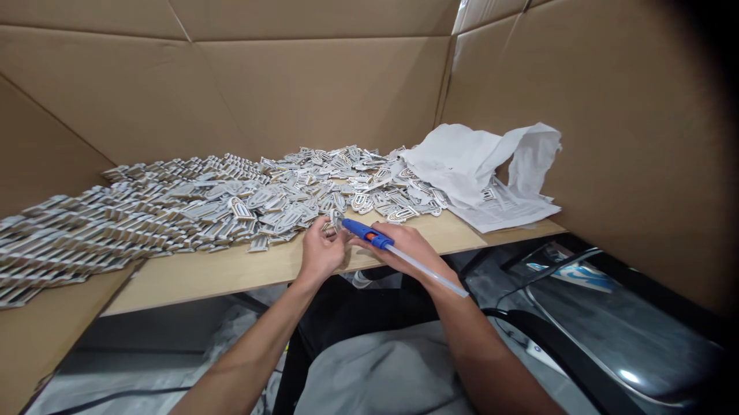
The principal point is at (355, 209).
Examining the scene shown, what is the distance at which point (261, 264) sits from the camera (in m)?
0.332

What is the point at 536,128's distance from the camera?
0.352 metres

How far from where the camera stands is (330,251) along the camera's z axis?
0.282 meters

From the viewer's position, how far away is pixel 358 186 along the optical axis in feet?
1.694

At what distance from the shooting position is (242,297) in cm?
62.1

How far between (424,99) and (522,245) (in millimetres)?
1177

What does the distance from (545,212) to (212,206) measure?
67.7 cm

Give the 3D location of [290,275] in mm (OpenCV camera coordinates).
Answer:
(-112, 151, 314)

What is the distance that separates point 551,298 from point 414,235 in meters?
1.306

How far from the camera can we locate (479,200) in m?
0.422

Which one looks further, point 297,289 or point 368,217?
point 368,217

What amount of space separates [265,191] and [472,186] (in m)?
0.463

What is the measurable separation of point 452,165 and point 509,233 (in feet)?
0.710

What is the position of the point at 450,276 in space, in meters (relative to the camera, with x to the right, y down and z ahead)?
(0.130, 0.123, 0.250)

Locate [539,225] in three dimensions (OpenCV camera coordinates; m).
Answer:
(0.379, 0.044, 0.378)

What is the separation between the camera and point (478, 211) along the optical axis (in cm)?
43.1

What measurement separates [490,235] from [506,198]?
180 millimetres

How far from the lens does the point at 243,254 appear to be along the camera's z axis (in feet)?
1.148

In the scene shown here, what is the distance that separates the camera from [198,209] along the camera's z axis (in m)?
0.349

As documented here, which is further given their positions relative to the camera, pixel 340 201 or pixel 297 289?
pixel 340 201

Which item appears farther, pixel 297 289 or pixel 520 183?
pixel 520 183
